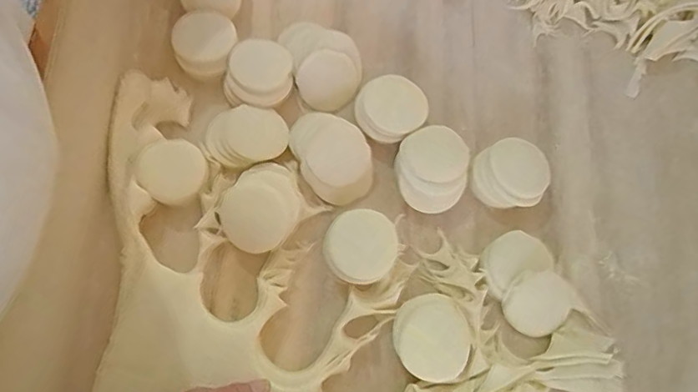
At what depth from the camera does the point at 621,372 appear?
424 millimetres

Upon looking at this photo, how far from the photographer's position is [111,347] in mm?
393

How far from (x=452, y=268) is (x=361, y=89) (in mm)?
192

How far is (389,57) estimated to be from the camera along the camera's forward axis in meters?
0.51

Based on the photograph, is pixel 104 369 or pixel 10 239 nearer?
pixel 10 239

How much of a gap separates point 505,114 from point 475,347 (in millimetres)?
228

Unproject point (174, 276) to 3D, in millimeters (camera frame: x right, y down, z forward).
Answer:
(-148, 68, 412)

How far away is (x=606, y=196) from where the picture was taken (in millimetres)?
470

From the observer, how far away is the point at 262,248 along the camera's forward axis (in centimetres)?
42.6

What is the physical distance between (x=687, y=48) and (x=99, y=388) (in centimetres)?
63.3

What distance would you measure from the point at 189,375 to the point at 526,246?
0.30 metres

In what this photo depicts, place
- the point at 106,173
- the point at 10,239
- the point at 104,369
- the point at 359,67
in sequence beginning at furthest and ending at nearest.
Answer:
the point at 359,67 → the point at 106,173 → the point at 104,369 → the point at 10,239

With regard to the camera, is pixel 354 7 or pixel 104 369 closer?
pixel 104 369

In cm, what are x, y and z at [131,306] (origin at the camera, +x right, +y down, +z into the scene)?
(-18.0, 9.2, 40.4)

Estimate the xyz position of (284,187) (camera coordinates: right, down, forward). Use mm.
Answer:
(-58, -8, 435)

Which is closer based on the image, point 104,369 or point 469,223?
point 104,369

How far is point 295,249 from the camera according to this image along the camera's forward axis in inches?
17.68

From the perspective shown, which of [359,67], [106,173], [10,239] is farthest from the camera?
[359,67]

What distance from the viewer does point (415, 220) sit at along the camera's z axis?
0.46 metres

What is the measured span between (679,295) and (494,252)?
0.17 m

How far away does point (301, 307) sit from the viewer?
0.44 metres

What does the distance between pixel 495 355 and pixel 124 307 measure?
318mm

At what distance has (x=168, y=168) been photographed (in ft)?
1.46
